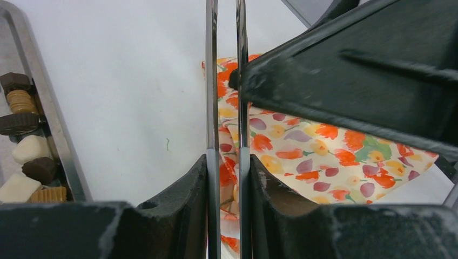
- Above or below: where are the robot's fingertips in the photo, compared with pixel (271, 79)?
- below
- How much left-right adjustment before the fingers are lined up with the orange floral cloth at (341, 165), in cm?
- right: 15.3 centimeters
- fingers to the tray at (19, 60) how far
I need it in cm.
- about 32.6 centimeters
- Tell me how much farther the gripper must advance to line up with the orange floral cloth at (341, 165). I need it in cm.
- about 8.6 centimeters
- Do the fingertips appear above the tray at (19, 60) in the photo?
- no
